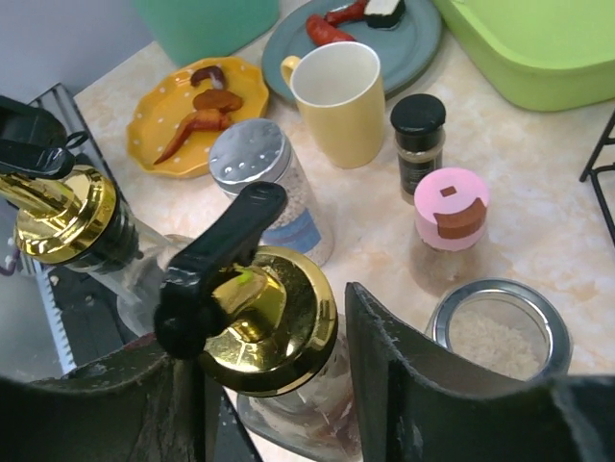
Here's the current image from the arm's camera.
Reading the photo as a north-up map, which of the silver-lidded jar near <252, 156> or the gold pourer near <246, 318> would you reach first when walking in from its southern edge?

the gold pourer

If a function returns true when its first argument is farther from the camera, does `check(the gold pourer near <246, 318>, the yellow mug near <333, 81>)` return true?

no

